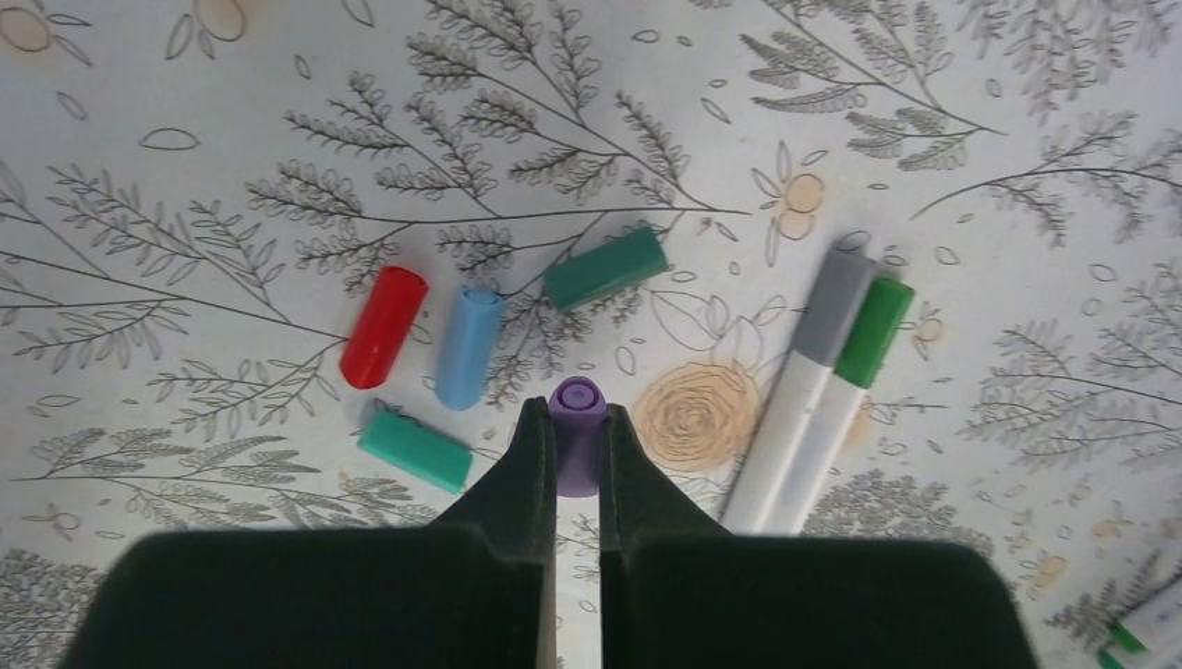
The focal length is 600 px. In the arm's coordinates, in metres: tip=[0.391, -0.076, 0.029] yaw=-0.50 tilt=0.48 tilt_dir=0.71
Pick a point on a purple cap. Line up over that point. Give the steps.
Purple cap: pixel (576, 400)
Spot straight below the gripper: (572, 375)
Offset right in the picture ≈ -0.004 m
Offset up in the picture ≈ 0.011 m, ignoring height (the point only appears below the landing spot because of the viewpoint)
Picture right, in the arm's axes = (cos(yaw), sin(yaw)) = (cos(-0.50), sin(-0.50)) = (0.878, -0.479)
Picture up, in the arm's axes = (-sin(yaw), cos(yaw)) = (0.479, 0.878)
Move = offset right × picture right + offset up × picture up = -0.004 × (0.878, -0.479) + 0.011 × (0.479, 0.878) = (0.002, 0.012) m
Target = tip + move = (0.391, -0.076) + (0.002, 0.012) = (0.393, -0.064) m
Length of the move = √(0.002² + 0.012²) = 0.012 m
Lined up before the move (within 0.02 m)? 0.012 < 0.02, so yes
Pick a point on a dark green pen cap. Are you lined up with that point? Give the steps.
Dark green pen cap: pixel (626, 261)
Spot straight below the gripper: (572, 375)
Offset right in the picture ≈ 0.013 m
Offset up in the picture ≈ 0.035 m
Picture right, in the arm's axes = (cos(yaw), sin(yaw)) = (cos(-0.50), sin(-0.50)) = (0.878, -0.479)
Picture up, in the arm's axes = (-sin(yaw), cos(yaw)) = (0.479, 0.878)
Move = offset right × picture right + offset up × picture up = 0.013 × (0.878, -0.479) + 0.035 × (0.479, 0.878) = (0.028, 0.025) m
Target = tip + move = (0.391, -0.076) + (0.028, 0.025) = (0.419, -0.051) m
Length of the move = √(0.028² + 0.025²) = 0.038 m
Lined up (within 0.02 m)? 0.038 ≥ 0.02, so no
